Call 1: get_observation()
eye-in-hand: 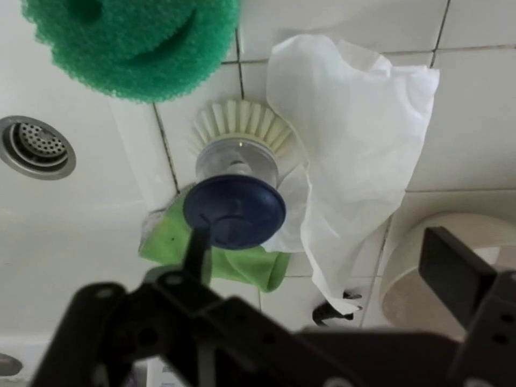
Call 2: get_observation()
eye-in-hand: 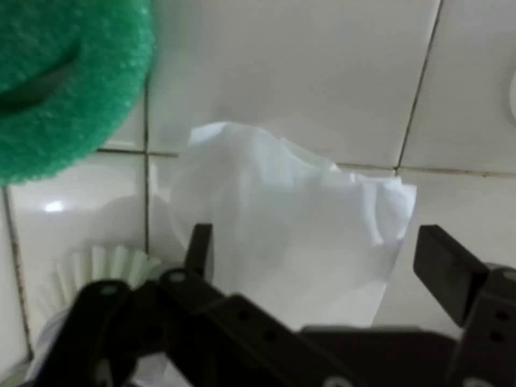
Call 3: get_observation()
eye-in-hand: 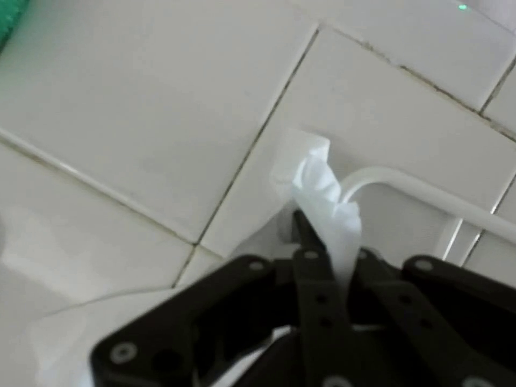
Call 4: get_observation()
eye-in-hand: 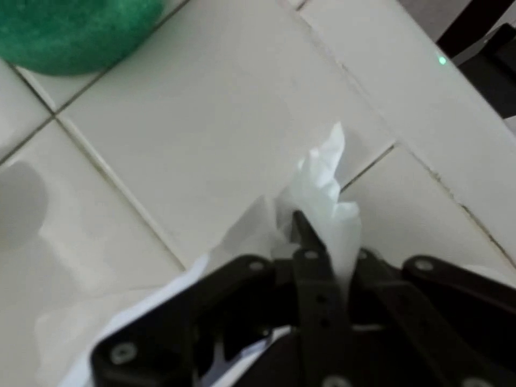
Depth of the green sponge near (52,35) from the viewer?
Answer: about 14.1 centimeters
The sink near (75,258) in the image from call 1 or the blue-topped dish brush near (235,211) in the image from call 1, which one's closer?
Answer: the blue-topped dish brush
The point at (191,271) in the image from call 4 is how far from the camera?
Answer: about 17.5 centimeters
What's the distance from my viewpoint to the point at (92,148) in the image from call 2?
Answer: about 12.2 centimeters
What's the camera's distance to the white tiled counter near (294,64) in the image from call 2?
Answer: about 15.7 centimeters
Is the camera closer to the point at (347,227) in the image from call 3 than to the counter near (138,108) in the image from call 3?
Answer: yes
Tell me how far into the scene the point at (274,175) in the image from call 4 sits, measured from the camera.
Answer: about 17.8 centimeters
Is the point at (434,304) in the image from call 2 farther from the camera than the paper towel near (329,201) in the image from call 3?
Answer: yes
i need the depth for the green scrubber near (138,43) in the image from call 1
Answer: about 18.4 centimeters
